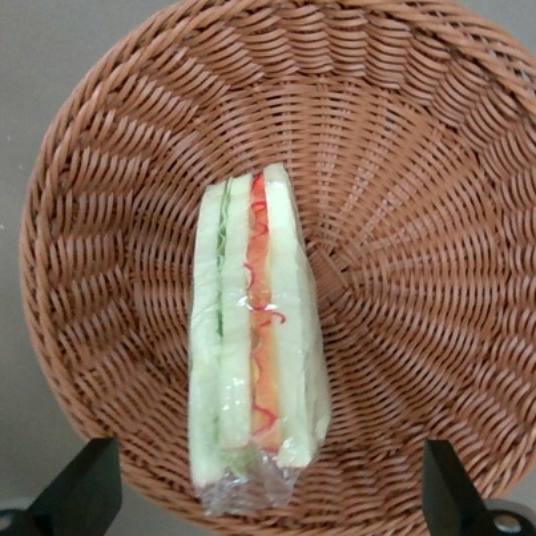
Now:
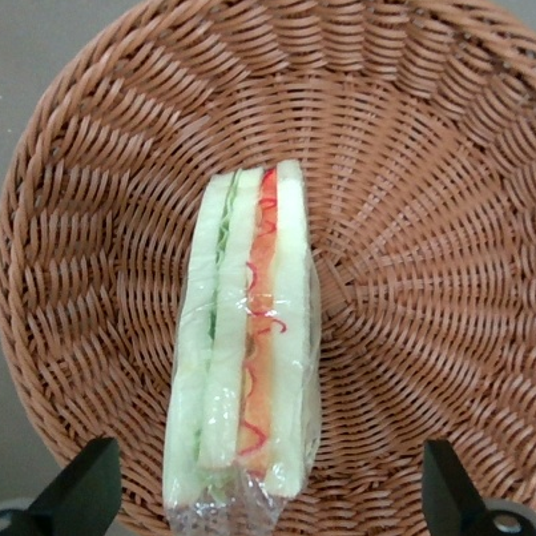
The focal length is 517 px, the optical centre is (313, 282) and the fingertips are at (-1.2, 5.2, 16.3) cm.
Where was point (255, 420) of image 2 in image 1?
[264, 403]
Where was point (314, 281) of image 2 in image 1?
[308, 273]
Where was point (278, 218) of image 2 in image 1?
[269, 219]
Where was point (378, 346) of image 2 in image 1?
[378, 324]
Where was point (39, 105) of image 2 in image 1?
[43, 144]
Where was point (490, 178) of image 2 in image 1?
[465, 156]
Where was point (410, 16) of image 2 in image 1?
[367, 18]
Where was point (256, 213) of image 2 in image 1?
[249, 217]
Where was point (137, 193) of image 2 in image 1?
[142, 210]
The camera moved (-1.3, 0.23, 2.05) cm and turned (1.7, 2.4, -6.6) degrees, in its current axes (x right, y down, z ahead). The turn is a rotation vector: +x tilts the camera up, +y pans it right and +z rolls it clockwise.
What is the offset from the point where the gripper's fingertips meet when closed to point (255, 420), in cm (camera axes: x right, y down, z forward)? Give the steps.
Same point in image 1: (264, 403)
Lens distortion: small
Corrected for the turn = (264, 403) rotated by (-1.7, -2.4, 6.6) degrees = (227, 412)
Disparity in x = 227 - 255 = -28 px
Pixels from centre = 227 - 313 = -86 px
Depth = (focal length * move right - pixels from centre * move ahead) / disparity = (517 * (-1.3) - (-86) * 2.05) / (-28) = (-672.1 - (-176.3)) / (-28) = -495.8 / (-28) = 17.7 cm
Right of the camera = (x - centre x) * depth / focal length = (255 - 313) * 17.7 / 517 = -2.0 cm
Down from the camera = (y - centre y) * depth / focal length = (420 - 282) * 17.7 / 517 = 4.7 cm
From the fingertips = (right, down, depth) - fingertips = (-2.0, 4.7, 17.7) - (-1.2, 5.2, 16.3) = (-0.8, -0.5, 1.4) cm
Would the fingertips close on that exact spot? maybe
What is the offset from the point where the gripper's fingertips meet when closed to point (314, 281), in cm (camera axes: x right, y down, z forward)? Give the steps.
Same point in image 1: (308, 273)
Lens distortion: small
Corrected for the turn = (308, 273) rotated by (-1.7, -2.4, 6.6) degrees = (287, 287)
Disparity in x = 287 - 314 = -27 px
Pixels from centre = 287 - 313 = -26 px
Depth = (focal length * move right - pixels from centre * move ahead) / disparity = (517 * (-1.3) - (-26) * 2.05) / (-27) = (-672.1 - (-53.3)) / (-27) = -618.8 / (-27) = 22.9 cm
Right of the camera = (x - centre x) * depth / focal length = (314 - 313) * 22.9 / 517 = 0.0 cm
Down from the camera = (y - centre y) * depth / focal length = (281 - 282) * 22.9 / 517 = 0.0 cm
From the fingertips = (right, down, depth) - fingertips = (0.0, 0.0, 22.9) - (-1.2, 5.2, 16.3) = (1.2, -5.2, 6.6) cm
Would the fingertips close on that exact spot? no
